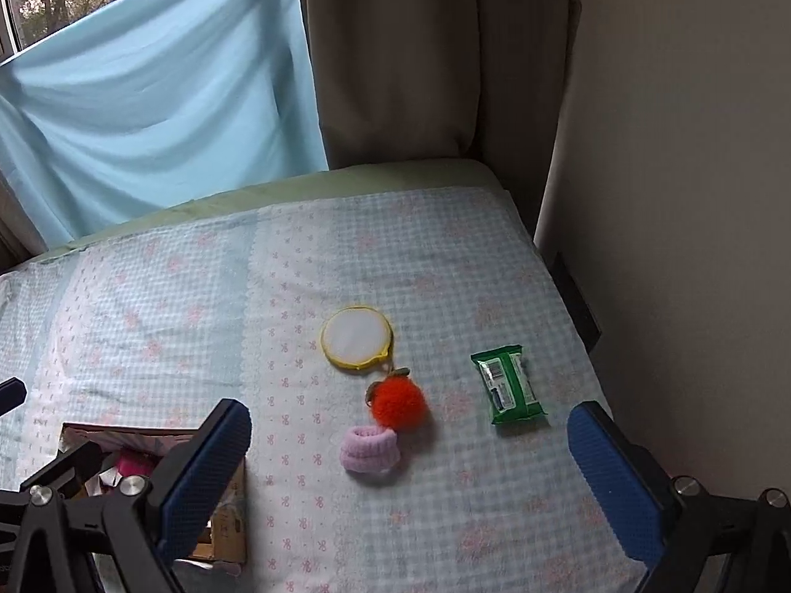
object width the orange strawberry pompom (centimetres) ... 6.9
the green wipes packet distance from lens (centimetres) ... 48.8
